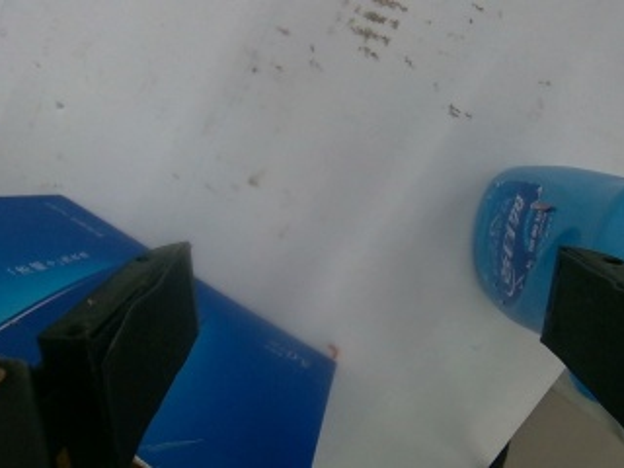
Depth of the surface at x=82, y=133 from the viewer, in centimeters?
31.7 cm
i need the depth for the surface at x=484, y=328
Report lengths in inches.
11.6 in
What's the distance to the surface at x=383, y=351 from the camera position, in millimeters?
308 mm
